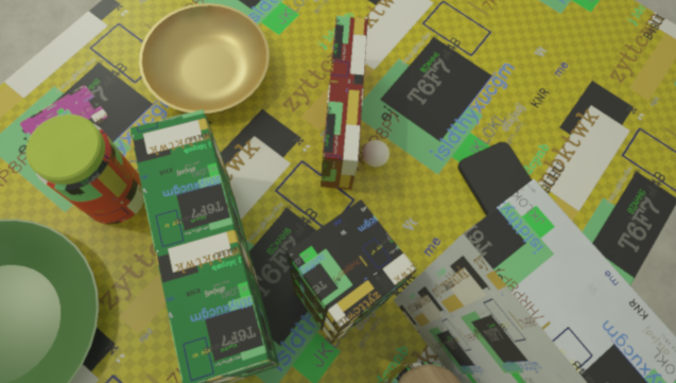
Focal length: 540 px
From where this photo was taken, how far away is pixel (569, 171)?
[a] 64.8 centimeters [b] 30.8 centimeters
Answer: a
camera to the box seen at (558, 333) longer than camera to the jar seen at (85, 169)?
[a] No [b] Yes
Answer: a
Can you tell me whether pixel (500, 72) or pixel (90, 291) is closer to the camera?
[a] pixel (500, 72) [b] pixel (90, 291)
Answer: b
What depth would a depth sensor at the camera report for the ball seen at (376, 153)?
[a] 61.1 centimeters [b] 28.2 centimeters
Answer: a
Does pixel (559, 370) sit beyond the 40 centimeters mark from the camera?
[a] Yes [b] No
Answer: b
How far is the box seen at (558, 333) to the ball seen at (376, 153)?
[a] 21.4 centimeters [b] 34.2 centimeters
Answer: b
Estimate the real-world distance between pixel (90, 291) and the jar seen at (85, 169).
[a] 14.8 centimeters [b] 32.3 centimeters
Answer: a
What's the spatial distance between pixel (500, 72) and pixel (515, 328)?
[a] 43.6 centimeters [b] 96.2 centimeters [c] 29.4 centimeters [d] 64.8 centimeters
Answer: a
